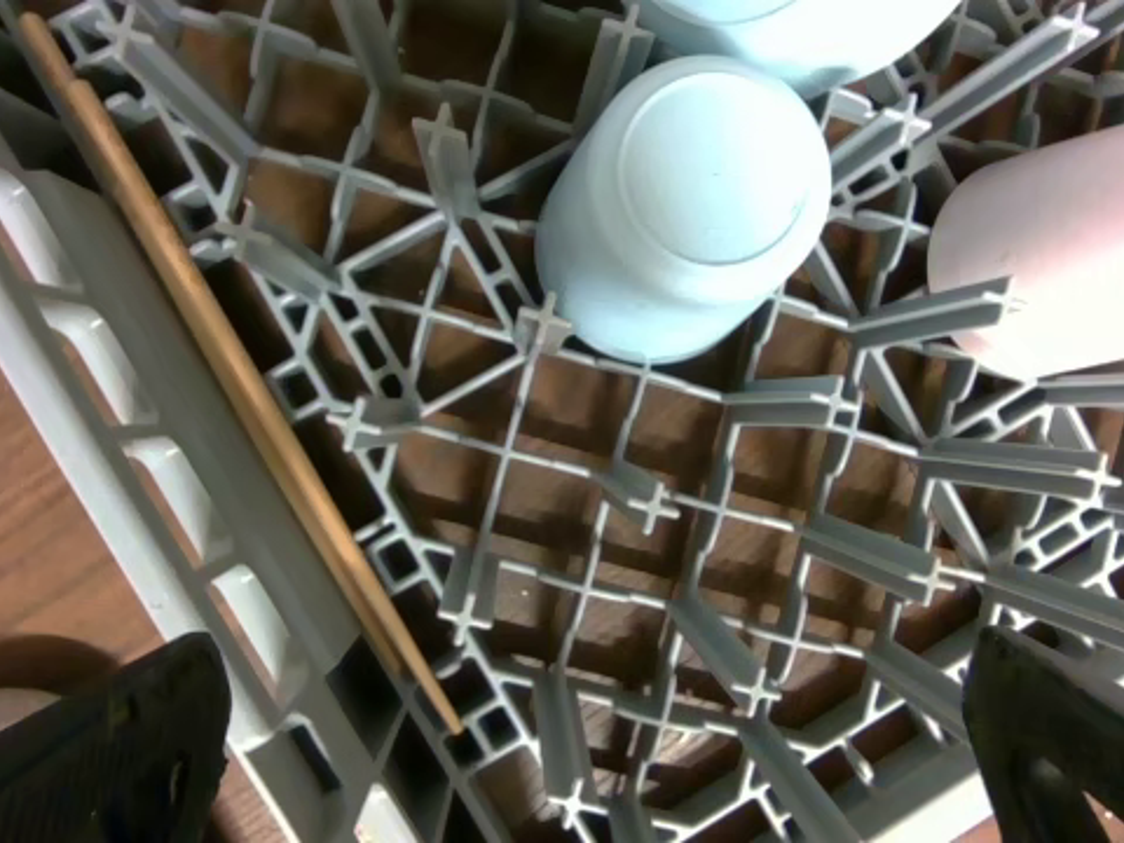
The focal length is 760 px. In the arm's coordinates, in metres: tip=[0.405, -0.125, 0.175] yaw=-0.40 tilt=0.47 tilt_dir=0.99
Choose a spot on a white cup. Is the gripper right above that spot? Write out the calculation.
White cup: pixel (687, 207)
Where the gripper would land: (534, 532)
Error right in the picture: about 0.030 m
Error up in the picture: about 0.085 m
Picture right, in the arm's axes = (cos(yaw), sin(yaw)) = (cos(-0.40), sin(-0.40)) = (0.921, -0.389)
Picture up, in the arm's axes = (-sin(yaw), cos(yaw)) = (0.389, 0.921)
Move = error right * picture right + error up * picture up = 0.030 * (0.921, -0.389) + 0.085 * (0.389, 0.921) = (0.061, 0.067) m
New position = tip + move = (0.405, -0.125) + (0.061, 0.067) = (0.466, -0.058) m
Length of the move = sqrt(0.061^2 + 0.067^2) = 0.091 m
Lined up (within 0.02 m)? 0.091 >= 0.02, so no
